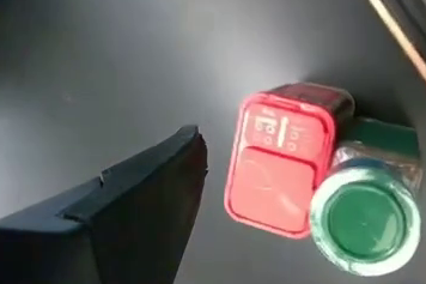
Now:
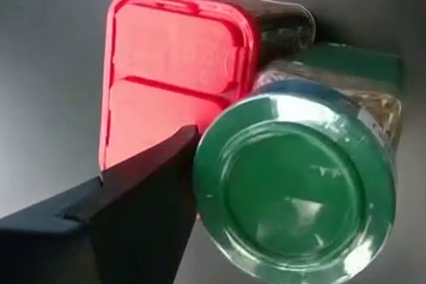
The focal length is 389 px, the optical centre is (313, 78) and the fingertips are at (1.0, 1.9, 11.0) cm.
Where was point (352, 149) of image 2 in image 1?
[399, 195]
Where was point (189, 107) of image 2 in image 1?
[294, 168]
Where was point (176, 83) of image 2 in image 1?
[285, 153]
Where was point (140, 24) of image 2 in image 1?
[262, 117]
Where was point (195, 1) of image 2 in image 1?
[298, 104]
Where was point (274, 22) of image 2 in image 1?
[338, 110]
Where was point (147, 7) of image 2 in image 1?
[268, 106]
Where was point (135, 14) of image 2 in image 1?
[259, 110]
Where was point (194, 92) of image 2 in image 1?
[297, 160]
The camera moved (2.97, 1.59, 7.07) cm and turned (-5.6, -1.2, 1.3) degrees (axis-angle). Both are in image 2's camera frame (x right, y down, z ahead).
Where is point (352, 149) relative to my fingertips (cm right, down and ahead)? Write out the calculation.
Match in image 1: (399, 195)
Lens distortion: small
Corrected for the turn = (399, 195) rotated by (5.6, 1.2, -1.3) degrees = (408, 153)
Shift in x = 408 - 352 = 56 px
Pixels from centre = 408 - 313 = 95 px
Depth = (focal length × move right - pixels from centre × move ahead) / shift = (389 × 2.97 - 95 × 7.07) / 56 = (1155.33 - 671.65) / 56 = 483.68 / 56 = 8.6 cm
Right of the camera = (x - centre x) × depth / focal length = (352 - 313) × 8.6 / 389 = 0.9 cm
Down from the camera = (y - centre y) × depth / focal length = (149 - 78) × 8.6 / 389 = 1.6 cm
From the fingertips = (right, down, depth) - fingertips = (0.9, 1.6, 8.6) - (1.0, 1.9, 11.0) = (-0.1, -0.3, -2.4) cm
Between the fingers? maybe
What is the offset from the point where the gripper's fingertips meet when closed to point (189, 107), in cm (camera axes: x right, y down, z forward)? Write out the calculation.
Match in image 1: (294, 168)
Lens distortion: small
Corrected for the turn = (294, 168) rotated by (5.6, 1.2, -1.3) degrees = (304, 129)
Shift in x = 304 - 189 = 115 px
Pixels from centre = 304 - 313 = -9 px
Depth = (focal length × move right - pixels from centre × move ahead) / shift = (389 × 2.97 - (-9) × 7.07) / 115 = (1155.33 - (-63.63)) / 115 = 1218.96 / 115 = 10.6 cm
Right of the camera = (x - centre x) × depth / focal length = (189 - 313) × 10.6 / 389 = -3.4 cm
Down from the camera = (y - centre y) × depth / focal length = (107 - 78) × 10.6 / 389 = 0.8 cm
From the fingertips = (right, down, depth) - fingertips = (-3.4, 0.8, 10.6) - (1.0, 1.9, 11.0) = (-4.4, -1.1, -0.4) cm
Between the fingers? maybe
